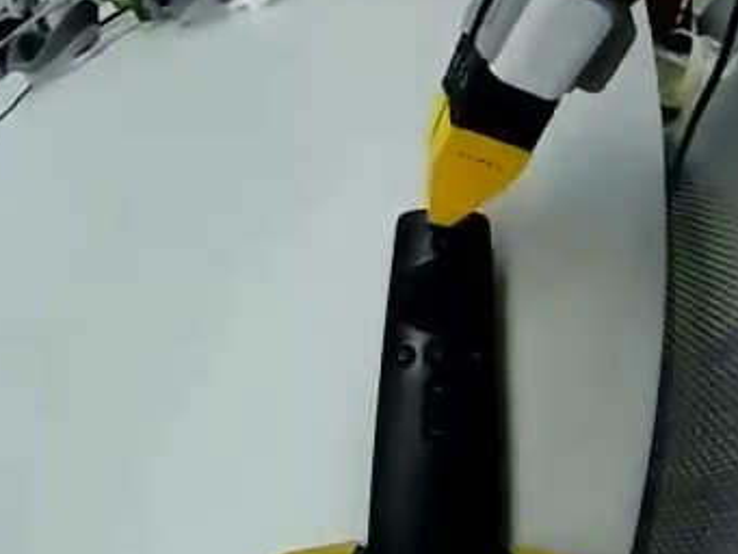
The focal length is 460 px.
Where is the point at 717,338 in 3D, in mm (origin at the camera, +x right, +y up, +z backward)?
(121, -19, -125)

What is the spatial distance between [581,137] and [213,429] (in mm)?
228

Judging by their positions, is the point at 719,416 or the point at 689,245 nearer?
the point at 719,416

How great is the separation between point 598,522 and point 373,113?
0.235 m

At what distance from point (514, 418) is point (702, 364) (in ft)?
0.237

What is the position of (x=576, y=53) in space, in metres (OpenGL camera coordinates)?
(0.045, 0.053, -0.088)

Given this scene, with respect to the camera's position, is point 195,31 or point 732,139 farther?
point 195,31

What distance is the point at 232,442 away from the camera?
0.148 meters

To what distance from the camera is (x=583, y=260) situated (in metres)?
0.172

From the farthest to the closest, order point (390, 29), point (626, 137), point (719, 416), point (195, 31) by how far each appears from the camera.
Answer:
1. point (195, 31)
2. point (390, 29)
3. point (626, 137)
4. point (719, 416)

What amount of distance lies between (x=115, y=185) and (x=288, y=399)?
0.203 m

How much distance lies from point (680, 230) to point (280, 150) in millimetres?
209

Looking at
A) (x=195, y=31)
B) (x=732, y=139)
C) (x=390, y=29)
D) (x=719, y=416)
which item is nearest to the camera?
(x=719, y=416)

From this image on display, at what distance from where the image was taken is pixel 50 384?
6.92 inches

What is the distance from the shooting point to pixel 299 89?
0.960ft

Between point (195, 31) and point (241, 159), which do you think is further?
point (195, 31)

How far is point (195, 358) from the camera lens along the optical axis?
0.172m

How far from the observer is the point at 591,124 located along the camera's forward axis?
23.1 cm

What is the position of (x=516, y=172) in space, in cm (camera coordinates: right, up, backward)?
(4.2, 3.2, -12.8)

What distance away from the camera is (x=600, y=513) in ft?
0.370

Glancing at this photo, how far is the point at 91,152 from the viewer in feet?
0.987

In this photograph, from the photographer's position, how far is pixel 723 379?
0.377 feet

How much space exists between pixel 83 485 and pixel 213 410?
6.9 centimetres
